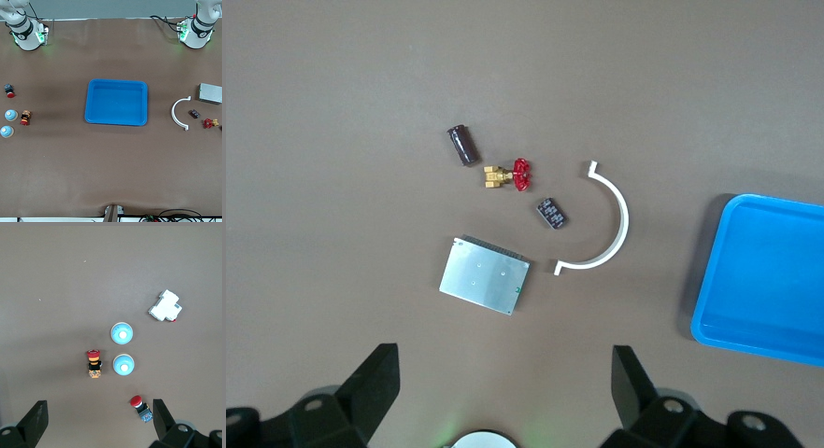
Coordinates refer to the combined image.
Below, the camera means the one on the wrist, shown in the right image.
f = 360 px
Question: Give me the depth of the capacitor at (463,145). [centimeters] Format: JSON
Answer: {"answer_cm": 57.6}

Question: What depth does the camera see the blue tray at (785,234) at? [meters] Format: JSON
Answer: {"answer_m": 0.599}

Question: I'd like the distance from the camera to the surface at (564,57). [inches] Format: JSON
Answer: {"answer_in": 22.3}

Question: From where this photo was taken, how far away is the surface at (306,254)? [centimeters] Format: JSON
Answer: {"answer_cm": 64.7}

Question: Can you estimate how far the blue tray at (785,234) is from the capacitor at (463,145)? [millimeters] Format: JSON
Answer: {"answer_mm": 551}

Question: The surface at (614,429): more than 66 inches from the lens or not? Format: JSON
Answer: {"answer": false}

